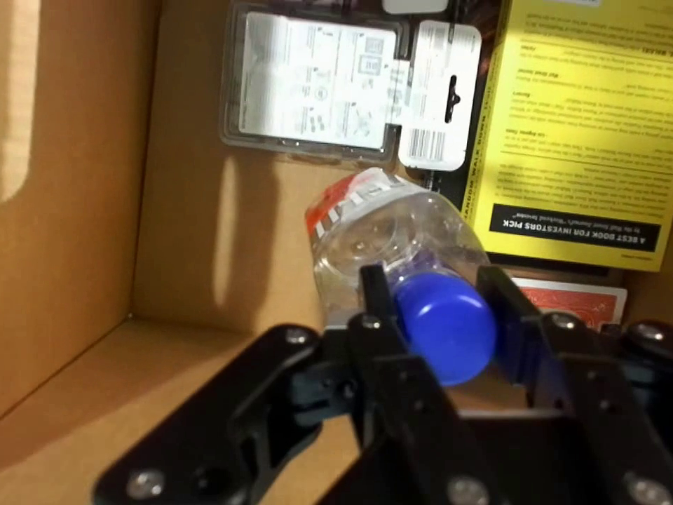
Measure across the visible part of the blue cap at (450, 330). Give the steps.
True size ≈ 3.4 cm
Edges: (431, 273), (467, 381)
Size in pixels = √((467 − 431)² + (381 − 273)²) = 114 px
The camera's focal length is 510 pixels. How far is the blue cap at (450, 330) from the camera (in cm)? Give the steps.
Distance = focal length × true size ÷ size in pixels = 510 × 3.4 ÷ 114 = 15.2 cm
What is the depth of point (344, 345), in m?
0.126
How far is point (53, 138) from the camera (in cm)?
25.2
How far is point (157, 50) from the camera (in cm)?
37.2
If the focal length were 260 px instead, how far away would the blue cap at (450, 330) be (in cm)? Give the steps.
Distance = focal length × true size ÷ size in pixels = 260 × 3.4 ÷ 114 = 7.8 cm
